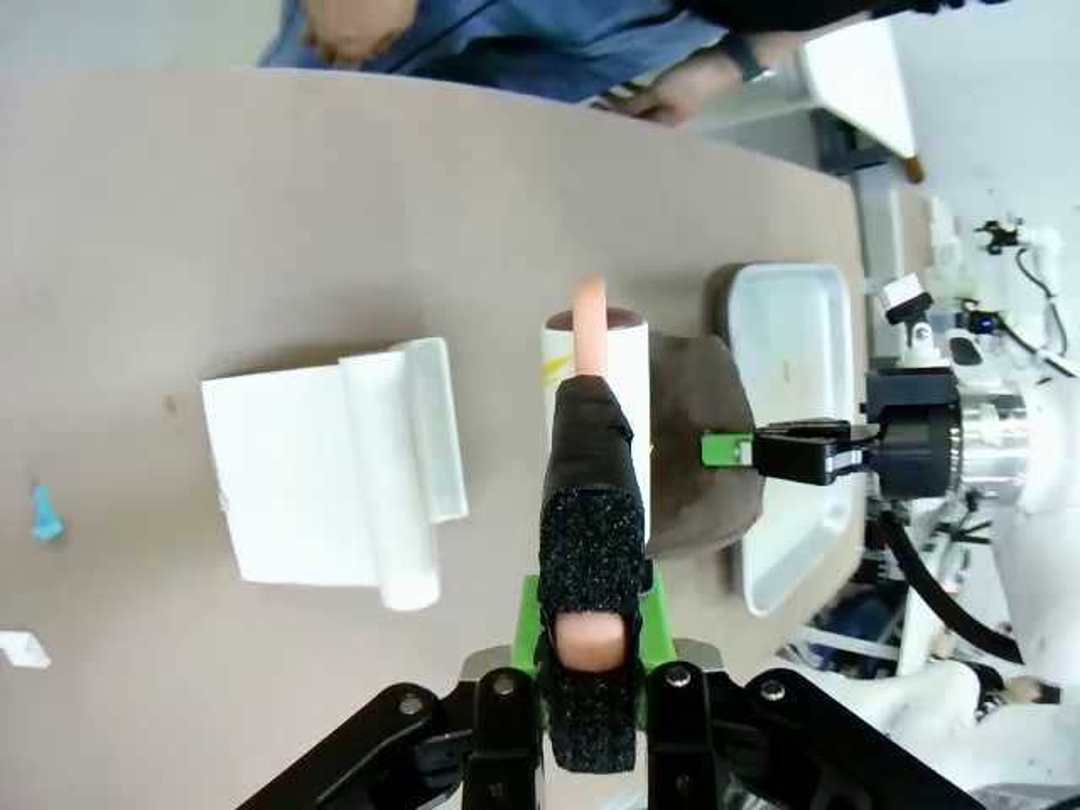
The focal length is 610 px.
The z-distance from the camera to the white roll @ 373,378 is 23 centimeters.
